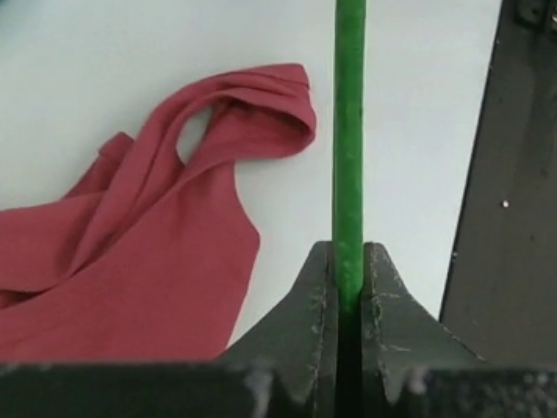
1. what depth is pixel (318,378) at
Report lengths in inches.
2.9 in
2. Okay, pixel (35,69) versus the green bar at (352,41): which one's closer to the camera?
the green bar at (352,41)
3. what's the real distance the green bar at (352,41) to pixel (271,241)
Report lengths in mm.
320 mm
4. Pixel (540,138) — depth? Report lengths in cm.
45.6 cm
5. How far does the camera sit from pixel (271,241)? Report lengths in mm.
425 mm
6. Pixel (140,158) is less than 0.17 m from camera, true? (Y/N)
N
